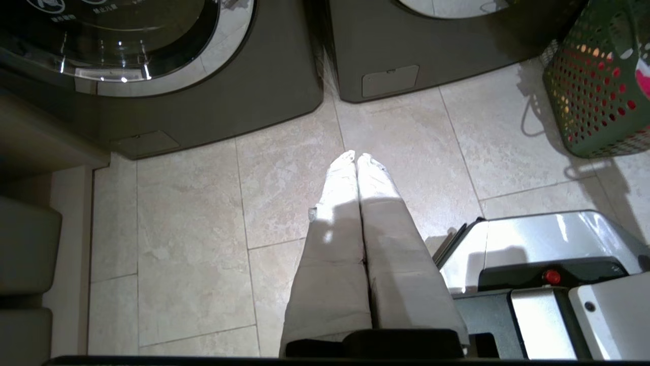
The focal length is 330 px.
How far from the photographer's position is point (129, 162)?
1.129 meters

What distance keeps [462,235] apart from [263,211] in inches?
22.92

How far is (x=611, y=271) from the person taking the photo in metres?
0.622

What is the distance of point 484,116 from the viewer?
1024mm

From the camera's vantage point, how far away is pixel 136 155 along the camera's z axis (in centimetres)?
107.6

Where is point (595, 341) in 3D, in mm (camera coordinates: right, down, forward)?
(315, 178, 378)

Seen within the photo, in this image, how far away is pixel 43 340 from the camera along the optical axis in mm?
908

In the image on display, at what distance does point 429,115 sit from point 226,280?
80.6 centimetres

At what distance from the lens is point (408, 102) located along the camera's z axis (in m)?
1.070

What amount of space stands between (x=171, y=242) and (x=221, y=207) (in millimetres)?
190

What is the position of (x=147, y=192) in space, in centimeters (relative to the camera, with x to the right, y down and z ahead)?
(-58.5, 1.6, 109.3)

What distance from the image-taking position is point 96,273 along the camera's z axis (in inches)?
40.77

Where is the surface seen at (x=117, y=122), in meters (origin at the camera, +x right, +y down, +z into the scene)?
(-0.561, -0.176, 0.892)

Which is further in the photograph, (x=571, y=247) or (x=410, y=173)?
(x=410, y=173)

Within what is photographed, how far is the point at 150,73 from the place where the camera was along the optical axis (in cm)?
73.0

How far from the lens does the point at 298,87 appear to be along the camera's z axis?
94.0cm

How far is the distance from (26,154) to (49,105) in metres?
0.299

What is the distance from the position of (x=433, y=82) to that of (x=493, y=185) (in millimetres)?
363

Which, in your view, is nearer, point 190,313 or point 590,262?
point 590,262

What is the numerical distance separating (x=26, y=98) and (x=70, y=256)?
0.492m

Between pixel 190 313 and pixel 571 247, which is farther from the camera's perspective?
pixel 190 313
